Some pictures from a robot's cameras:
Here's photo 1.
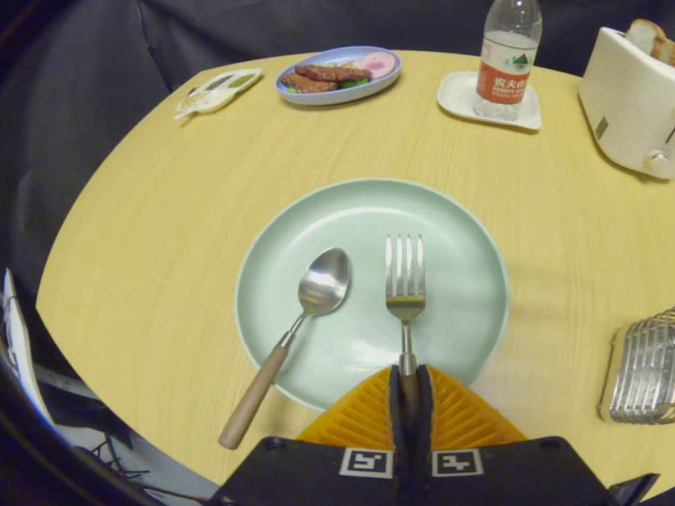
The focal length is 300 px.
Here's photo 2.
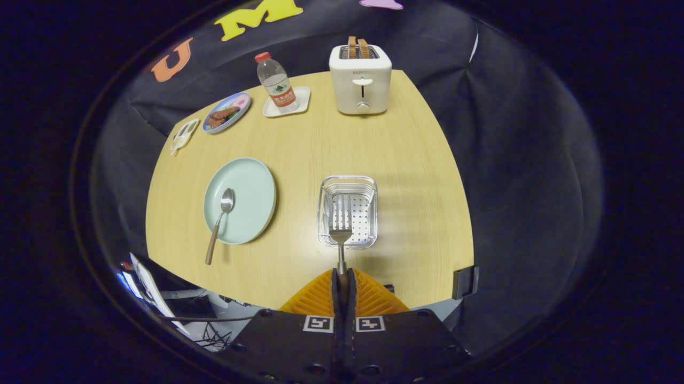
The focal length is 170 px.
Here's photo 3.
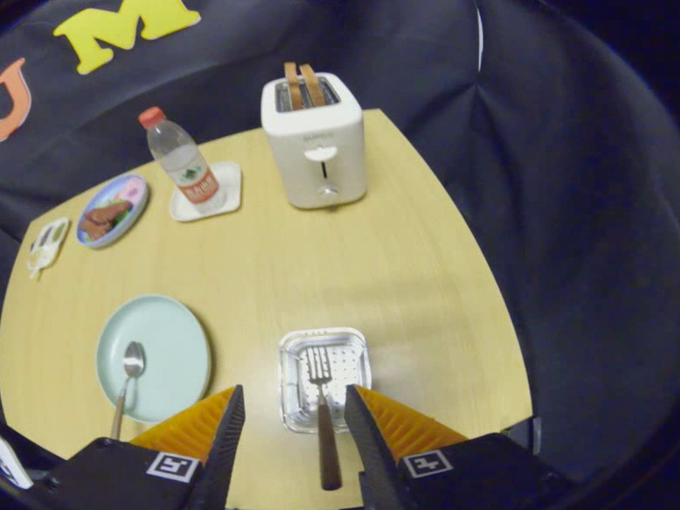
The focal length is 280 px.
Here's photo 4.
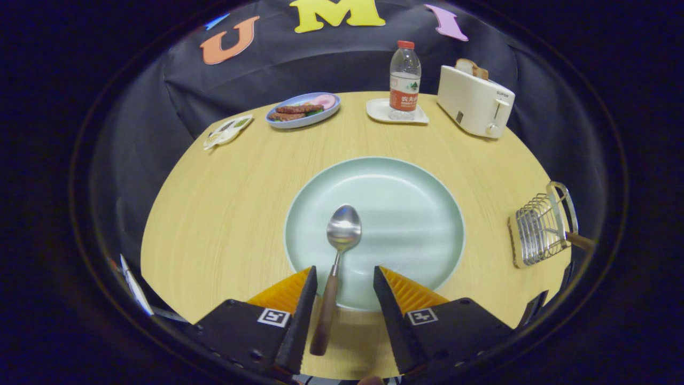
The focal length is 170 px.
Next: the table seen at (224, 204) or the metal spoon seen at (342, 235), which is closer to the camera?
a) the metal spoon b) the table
a)
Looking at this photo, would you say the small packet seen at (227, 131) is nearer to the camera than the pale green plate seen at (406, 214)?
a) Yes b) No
b)
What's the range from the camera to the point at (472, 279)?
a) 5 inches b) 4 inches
a)
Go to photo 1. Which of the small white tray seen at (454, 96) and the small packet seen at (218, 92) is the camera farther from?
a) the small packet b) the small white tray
a)
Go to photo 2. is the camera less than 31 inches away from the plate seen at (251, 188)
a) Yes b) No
a)
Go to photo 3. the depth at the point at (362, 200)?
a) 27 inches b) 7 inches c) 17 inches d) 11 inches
c)
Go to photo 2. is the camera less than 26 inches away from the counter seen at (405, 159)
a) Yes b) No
a)
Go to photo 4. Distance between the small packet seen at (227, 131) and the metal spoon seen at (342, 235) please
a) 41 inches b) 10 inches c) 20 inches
c)
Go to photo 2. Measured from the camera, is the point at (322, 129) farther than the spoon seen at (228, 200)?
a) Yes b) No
a)
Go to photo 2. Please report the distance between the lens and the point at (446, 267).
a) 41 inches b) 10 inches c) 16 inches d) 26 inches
b)
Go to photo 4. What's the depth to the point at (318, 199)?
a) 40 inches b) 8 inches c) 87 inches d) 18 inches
b)
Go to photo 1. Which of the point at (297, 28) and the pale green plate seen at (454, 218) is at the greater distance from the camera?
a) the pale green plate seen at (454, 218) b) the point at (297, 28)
b)
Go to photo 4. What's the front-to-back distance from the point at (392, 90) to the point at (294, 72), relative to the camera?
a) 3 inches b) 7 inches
b)
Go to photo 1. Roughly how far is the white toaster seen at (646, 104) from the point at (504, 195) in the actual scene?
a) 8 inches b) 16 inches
a)
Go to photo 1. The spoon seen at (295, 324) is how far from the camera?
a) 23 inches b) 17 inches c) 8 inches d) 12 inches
c)
